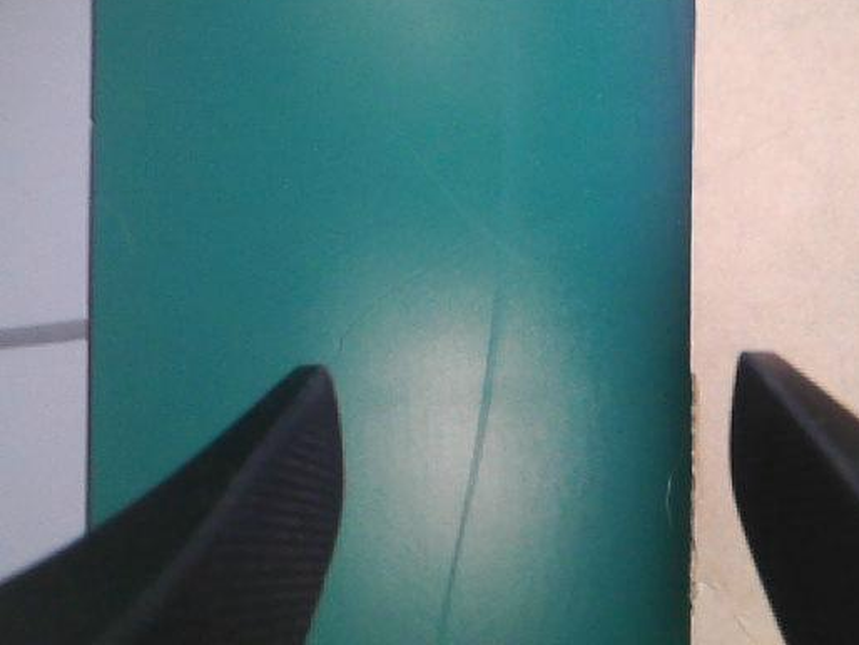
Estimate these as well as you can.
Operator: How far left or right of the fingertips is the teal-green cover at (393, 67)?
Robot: 5.4 centimeters left to line up with the teal-green cover at (393, 67).
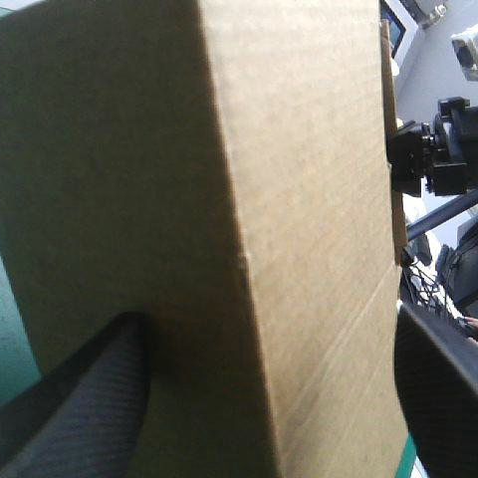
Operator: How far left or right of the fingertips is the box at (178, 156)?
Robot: 1.9 centimeters left to line up with the box at (178, 156).
